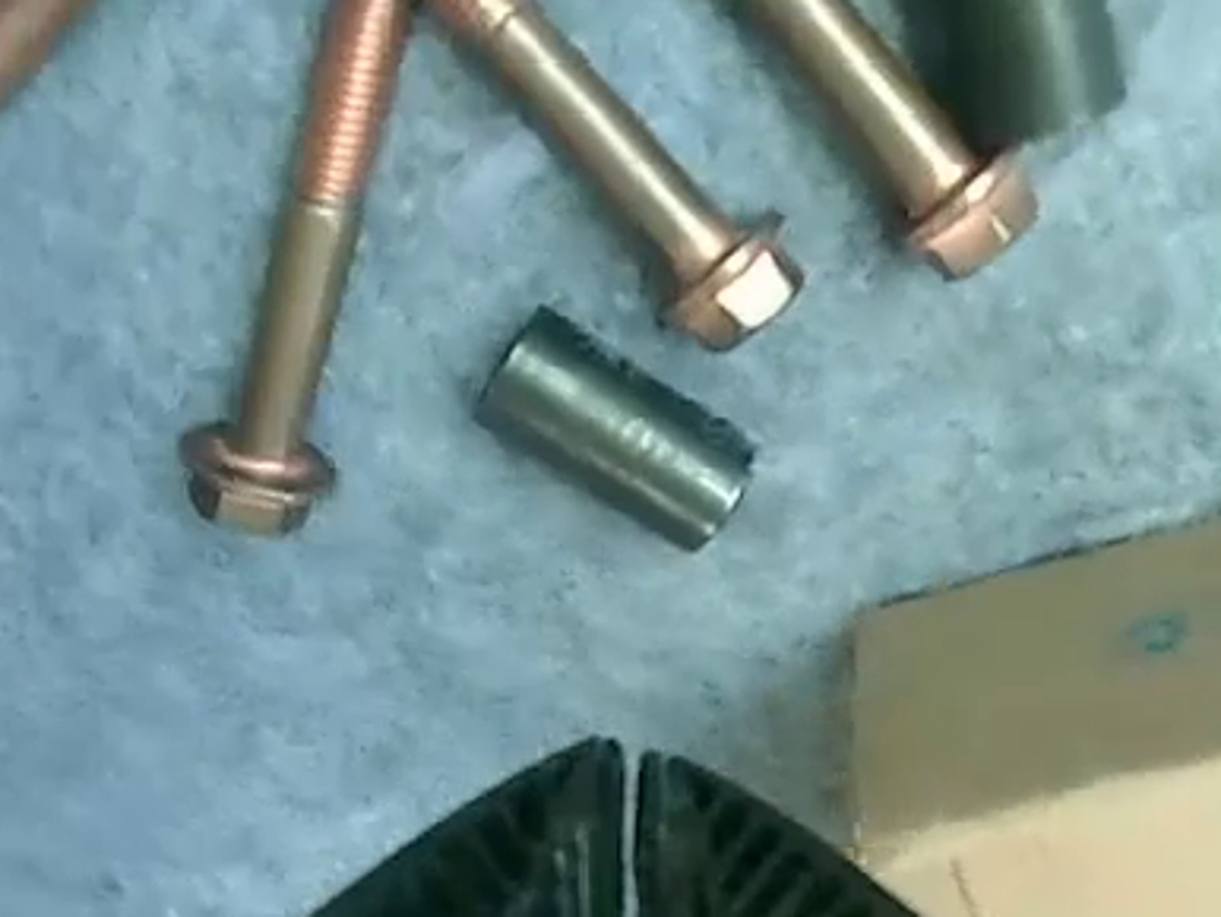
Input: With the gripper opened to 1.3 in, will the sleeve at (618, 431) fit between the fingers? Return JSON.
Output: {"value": true}
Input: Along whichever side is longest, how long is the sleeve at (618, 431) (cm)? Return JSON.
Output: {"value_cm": 3.5}
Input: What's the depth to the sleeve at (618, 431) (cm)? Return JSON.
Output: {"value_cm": 17.6}
